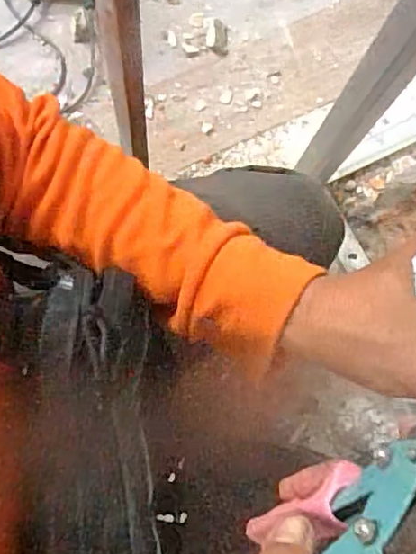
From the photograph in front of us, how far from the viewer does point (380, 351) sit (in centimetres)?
27.9

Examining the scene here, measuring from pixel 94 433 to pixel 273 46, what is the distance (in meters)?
0.807

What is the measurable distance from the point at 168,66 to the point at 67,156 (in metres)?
0.638

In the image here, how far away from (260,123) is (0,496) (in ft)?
2.490

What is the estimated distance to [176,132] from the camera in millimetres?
920

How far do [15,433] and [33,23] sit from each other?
0.840 metres

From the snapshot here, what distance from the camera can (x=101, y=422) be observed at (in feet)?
1.054

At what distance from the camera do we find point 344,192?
0.915m

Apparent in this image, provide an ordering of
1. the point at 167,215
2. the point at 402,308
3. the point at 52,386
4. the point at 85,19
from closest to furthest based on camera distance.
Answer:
the point at 402,308 < the point at 52,386 < the point at 167,215 < the point at 85,19

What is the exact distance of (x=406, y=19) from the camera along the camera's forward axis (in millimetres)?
477

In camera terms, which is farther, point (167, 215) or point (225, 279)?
point (167, 215)

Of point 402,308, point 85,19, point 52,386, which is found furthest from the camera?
point 85,19

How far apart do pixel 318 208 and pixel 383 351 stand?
39.7 centimetres

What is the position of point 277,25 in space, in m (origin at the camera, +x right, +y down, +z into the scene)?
(0.120, -0.434, 0.971)

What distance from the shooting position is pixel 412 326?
0.271m

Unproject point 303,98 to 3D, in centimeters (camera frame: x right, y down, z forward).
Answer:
(15.5, -29.2, 93.5)

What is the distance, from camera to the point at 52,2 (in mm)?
918

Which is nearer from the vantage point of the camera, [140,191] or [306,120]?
[140,191]

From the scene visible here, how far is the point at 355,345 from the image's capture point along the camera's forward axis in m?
0.284

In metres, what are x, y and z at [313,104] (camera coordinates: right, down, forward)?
(0.170, -0.280, 0.932)

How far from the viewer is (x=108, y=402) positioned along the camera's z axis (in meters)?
0.323

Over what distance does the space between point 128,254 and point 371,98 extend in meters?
0.371

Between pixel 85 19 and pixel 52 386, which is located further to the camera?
pixel 85 19
